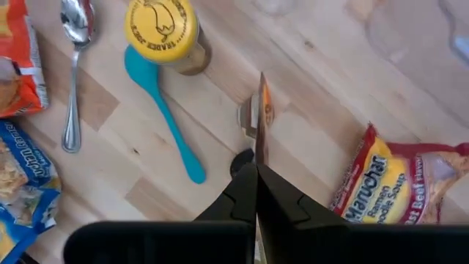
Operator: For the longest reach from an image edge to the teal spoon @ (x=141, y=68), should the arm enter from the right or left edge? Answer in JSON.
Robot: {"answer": "right"}
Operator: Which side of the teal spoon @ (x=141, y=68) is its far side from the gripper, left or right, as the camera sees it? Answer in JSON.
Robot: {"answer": "left"}
